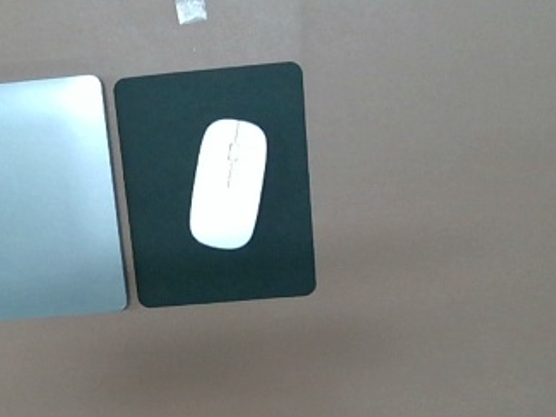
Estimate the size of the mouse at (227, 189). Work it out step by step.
Physical span ≈ 11.5 cm
Endpoints: (218, 248), (238, 120)
Span in the image = √((238 − 218)² + (248 − 120)²) = 130 px
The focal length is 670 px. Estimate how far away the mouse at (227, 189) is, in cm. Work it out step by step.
Distance = focal length × physical span / span in the image = 670 × 11.5 / 130 = 59.3 cm
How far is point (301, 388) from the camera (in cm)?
62.4
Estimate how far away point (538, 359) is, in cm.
60.9
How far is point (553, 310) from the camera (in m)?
0.599
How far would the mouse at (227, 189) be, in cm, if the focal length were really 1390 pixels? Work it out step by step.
Distance = focal length × physical span / span in the image = 1390 × 11.5 / 130 = 123.0 cm
